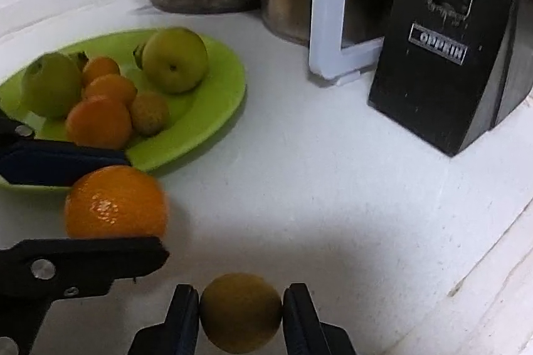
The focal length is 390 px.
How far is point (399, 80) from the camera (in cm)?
24.4
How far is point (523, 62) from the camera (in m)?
0.219
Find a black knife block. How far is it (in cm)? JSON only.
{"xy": [452, 75], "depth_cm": 20.8}
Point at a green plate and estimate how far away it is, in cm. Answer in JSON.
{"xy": [201, 111], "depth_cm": 24.7}
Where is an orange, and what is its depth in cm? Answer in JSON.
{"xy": [114, 202], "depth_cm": 13.1}
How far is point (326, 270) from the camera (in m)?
0.180
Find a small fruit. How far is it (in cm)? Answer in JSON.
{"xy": [239, 307], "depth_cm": 11.4}
